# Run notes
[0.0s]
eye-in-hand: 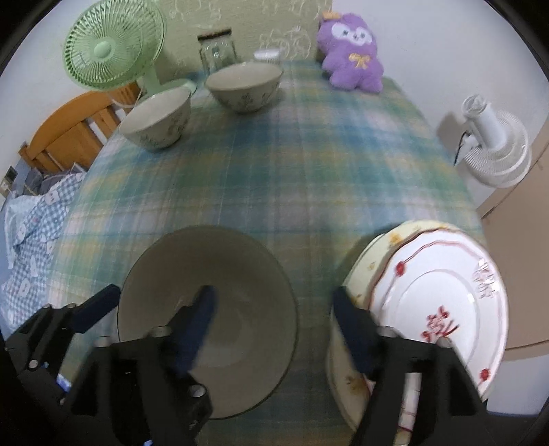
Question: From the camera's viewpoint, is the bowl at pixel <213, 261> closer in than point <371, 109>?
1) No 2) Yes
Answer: 2)

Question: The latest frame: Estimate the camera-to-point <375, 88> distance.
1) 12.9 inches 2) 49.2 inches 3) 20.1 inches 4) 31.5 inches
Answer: 1)

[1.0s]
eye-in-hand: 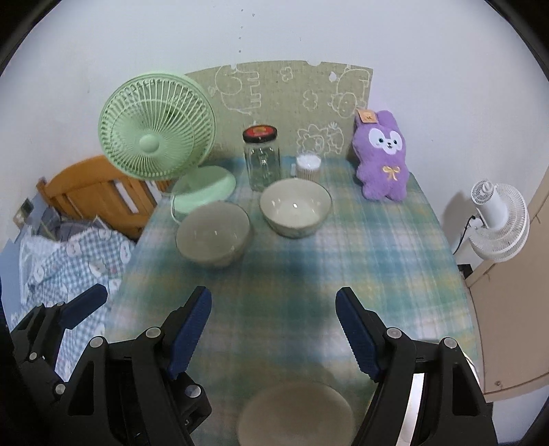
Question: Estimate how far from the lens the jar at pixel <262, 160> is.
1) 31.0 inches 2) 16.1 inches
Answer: 2)

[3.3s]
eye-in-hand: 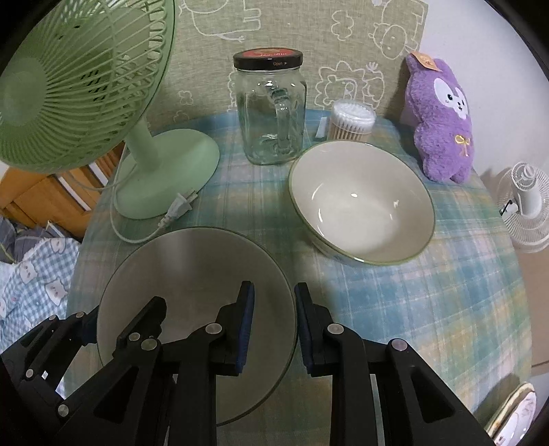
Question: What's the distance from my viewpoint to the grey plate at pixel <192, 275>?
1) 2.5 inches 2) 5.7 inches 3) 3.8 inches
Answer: 2)

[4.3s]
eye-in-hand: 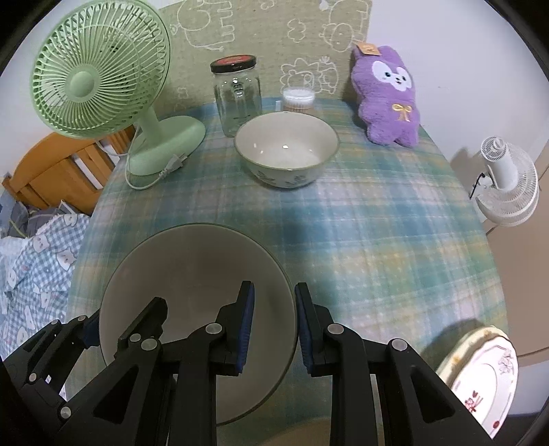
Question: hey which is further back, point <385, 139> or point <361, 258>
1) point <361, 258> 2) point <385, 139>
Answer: 2)

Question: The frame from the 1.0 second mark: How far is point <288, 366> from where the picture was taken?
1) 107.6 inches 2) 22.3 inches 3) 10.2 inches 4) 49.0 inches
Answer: 3)

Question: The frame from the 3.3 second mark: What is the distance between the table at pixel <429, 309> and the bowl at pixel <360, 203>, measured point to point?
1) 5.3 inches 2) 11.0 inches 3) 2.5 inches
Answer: 1)

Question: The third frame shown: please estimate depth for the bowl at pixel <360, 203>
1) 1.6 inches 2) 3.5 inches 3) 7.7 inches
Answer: 3)

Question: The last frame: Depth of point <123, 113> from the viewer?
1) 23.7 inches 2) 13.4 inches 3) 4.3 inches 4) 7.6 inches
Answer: 4)

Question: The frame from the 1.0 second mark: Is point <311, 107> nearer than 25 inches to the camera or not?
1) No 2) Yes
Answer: 2)

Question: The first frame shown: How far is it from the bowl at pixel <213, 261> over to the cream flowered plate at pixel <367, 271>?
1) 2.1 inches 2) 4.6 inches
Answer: 2)

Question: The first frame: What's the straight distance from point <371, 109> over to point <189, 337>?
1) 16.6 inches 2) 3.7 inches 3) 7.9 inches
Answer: 1)

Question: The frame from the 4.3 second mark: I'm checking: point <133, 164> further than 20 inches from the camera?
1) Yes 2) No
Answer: 2)

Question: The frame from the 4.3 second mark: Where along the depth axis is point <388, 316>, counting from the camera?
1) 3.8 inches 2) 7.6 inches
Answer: 2)

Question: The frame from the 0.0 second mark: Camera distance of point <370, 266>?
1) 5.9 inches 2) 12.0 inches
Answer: 1)

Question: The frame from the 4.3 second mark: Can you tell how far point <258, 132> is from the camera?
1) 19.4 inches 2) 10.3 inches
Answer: 2)

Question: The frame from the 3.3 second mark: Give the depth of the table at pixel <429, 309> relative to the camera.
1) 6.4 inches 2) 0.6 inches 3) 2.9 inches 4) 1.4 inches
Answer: 1)

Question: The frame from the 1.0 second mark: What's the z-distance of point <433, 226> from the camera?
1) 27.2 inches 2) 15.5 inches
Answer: 2)

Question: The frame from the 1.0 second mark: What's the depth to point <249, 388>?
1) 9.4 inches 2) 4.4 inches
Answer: 1)

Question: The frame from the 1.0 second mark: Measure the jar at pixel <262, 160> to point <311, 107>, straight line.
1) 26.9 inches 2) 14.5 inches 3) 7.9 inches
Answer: 3)

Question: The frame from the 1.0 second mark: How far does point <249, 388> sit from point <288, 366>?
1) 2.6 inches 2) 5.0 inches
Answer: 1)

